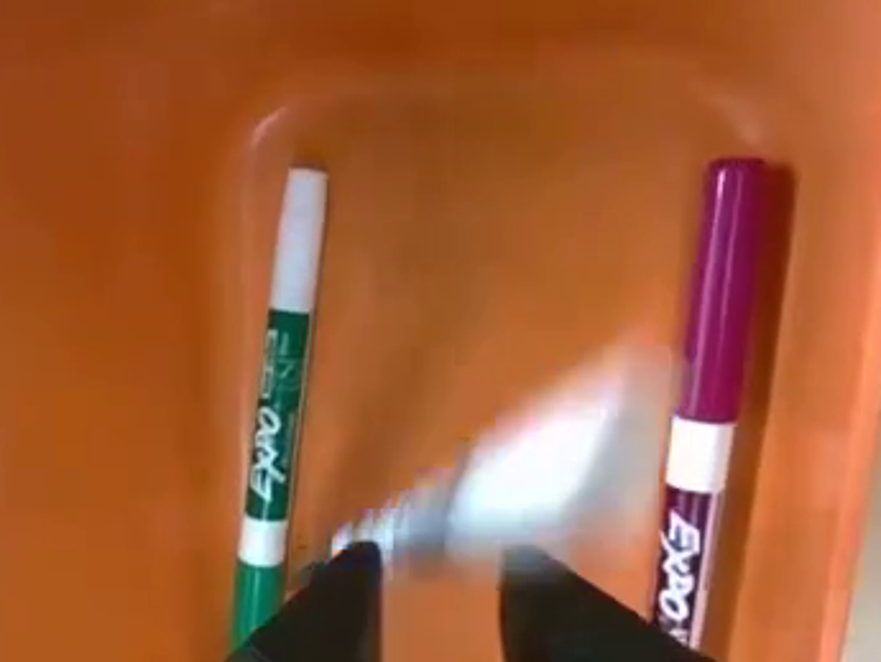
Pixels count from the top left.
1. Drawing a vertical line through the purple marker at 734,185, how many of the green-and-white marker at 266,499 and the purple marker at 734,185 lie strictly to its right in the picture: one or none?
None
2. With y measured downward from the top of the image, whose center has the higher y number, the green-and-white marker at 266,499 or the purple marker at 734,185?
The green-and-white marker
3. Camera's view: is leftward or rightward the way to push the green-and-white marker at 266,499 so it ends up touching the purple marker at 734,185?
Rightward
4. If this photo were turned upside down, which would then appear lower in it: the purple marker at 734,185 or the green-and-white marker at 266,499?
The purple marker
